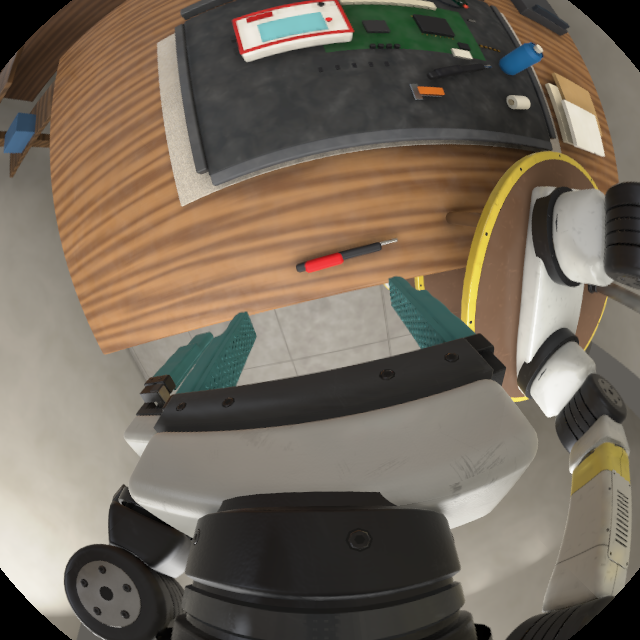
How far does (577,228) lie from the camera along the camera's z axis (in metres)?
0.185

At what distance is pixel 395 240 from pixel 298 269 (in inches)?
8.13

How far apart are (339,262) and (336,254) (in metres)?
0.017

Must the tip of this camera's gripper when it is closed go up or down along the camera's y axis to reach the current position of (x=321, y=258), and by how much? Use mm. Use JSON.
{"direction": "up", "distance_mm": 113}

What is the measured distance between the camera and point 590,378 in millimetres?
219

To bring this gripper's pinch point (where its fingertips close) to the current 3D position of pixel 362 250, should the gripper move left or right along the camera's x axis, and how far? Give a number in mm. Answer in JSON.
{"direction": "right", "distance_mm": 85}

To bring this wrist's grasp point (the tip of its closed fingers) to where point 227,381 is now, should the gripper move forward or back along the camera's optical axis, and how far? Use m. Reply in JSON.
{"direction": "back", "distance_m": 0.056}

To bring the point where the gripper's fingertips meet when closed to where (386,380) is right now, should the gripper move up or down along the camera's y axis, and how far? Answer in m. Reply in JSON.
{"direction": "down", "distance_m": 0.026}

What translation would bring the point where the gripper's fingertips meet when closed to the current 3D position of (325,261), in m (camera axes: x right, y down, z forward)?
(0.011, -0.107, 0.288)

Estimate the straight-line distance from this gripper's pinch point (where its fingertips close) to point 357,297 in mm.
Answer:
1150

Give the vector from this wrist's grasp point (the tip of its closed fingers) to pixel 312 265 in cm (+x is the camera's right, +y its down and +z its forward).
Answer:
(-1.4, -9.9, 29.1)

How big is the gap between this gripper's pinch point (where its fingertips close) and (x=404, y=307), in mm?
67

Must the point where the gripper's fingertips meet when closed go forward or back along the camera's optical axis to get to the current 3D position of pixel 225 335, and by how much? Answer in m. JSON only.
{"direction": "back", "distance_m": 0.036}

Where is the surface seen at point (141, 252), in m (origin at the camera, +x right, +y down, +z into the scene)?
(-0.442, -0.167, 0.476)

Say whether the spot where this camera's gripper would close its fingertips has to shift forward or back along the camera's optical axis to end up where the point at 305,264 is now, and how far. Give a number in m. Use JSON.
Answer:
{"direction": "forward", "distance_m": 0.293}

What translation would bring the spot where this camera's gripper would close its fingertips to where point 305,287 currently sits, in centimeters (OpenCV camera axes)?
(-3.0, -6.1, 33.2)

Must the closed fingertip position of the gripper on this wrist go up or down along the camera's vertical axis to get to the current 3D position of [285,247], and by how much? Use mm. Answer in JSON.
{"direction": "up", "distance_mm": 140}

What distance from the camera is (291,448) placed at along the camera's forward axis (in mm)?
51

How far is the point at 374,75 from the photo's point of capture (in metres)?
0.295
